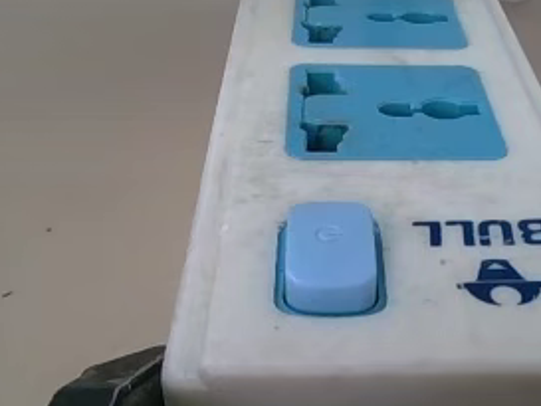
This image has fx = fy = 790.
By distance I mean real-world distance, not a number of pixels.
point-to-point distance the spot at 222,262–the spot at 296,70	5 cm
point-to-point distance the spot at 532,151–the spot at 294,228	4 cm
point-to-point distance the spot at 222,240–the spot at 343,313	2 cm
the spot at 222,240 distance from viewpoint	9 cm
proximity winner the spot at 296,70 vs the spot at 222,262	The spot at 222,262
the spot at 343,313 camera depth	8 cm
